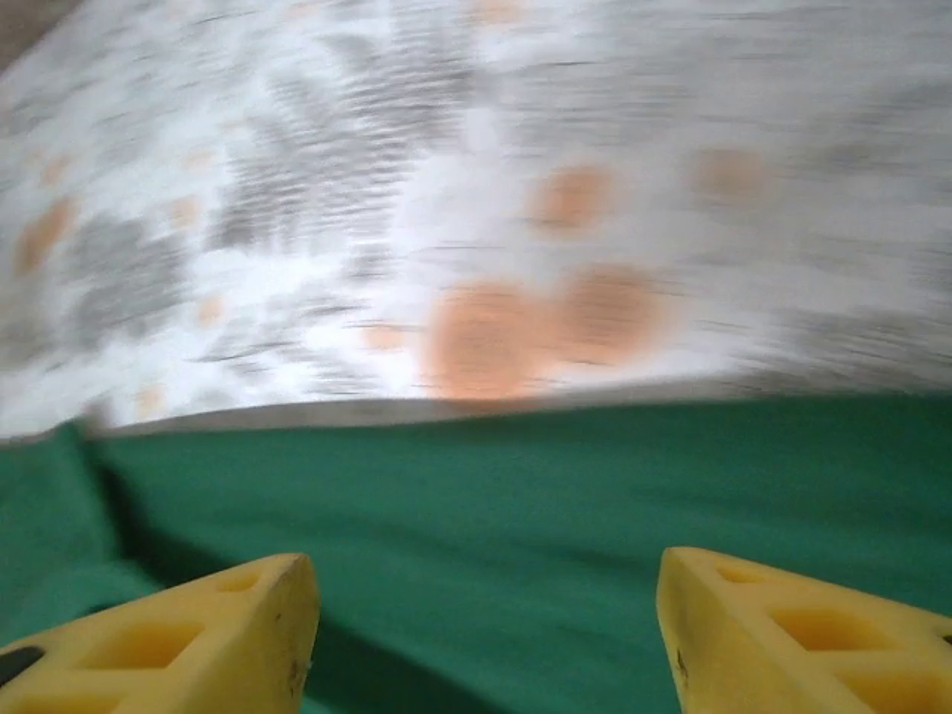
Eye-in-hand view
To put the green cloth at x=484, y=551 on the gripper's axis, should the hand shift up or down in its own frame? down
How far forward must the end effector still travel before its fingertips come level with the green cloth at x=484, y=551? 7 centimetres
